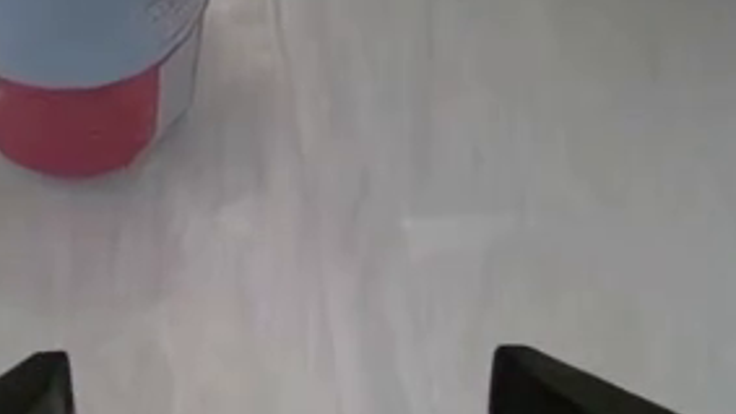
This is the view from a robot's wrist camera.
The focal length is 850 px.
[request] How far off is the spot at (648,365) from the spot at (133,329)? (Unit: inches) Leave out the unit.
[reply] 5.7
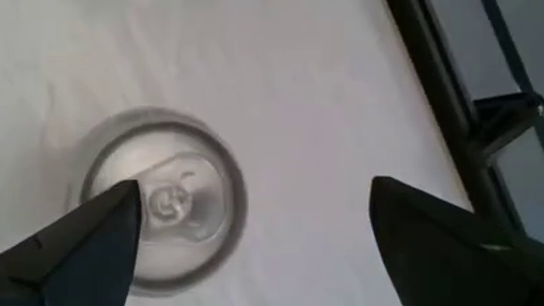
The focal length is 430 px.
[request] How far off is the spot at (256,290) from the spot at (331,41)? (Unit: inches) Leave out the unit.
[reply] 6.8
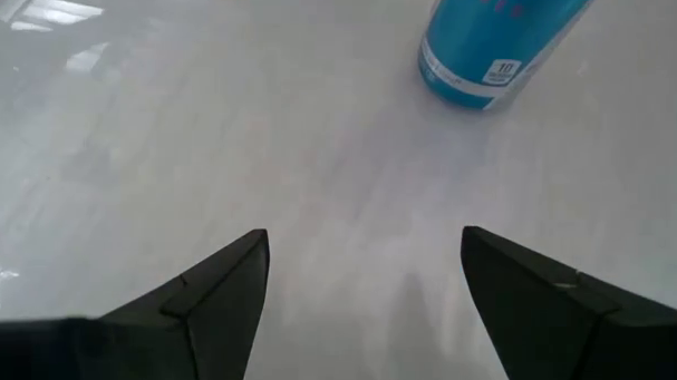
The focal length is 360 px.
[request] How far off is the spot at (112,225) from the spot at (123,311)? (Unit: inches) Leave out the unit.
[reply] 3.6
